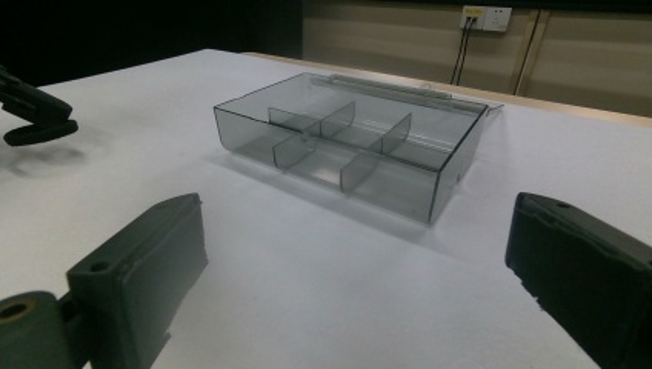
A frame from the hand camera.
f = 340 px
Pixel x=259, y=39 sits 1166 millimeters from the camera.
The photo places pixel x=452, y=202 at a depth of 229 millimeters.
Given pixel x=600, y=83 and pixel x=408, y=53, the farther one from the lens is pixel x=408, y=53.
From the lens, pixel x=109, y=226 is about 212 millimeters away.
